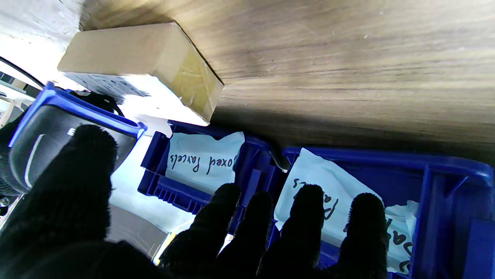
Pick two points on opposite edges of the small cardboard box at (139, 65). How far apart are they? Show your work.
Physical size ≈ 14.0 cm
Opposite edges: (65, 53), (218, 79)
Size in pixels = √((218 − 65)² + (79 − 53)²) = 155 px
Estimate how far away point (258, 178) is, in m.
0.28
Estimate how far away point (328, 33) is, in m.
0.11
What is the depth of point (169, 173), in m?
0.35
